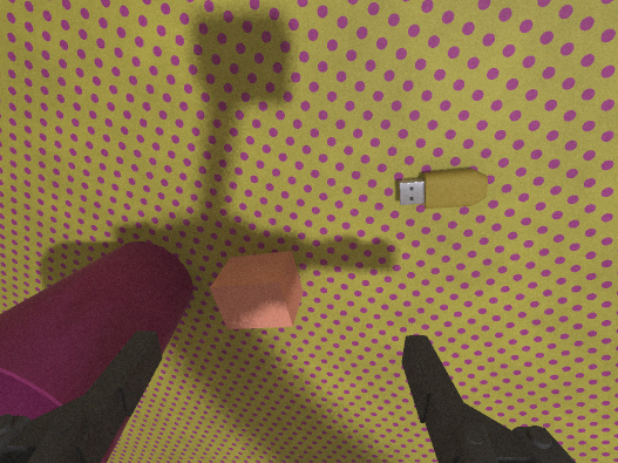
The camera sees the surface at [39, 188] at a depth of nine inches.
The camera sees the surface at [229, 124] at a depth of seven inches.
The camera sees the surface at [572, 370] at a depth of eight inches.
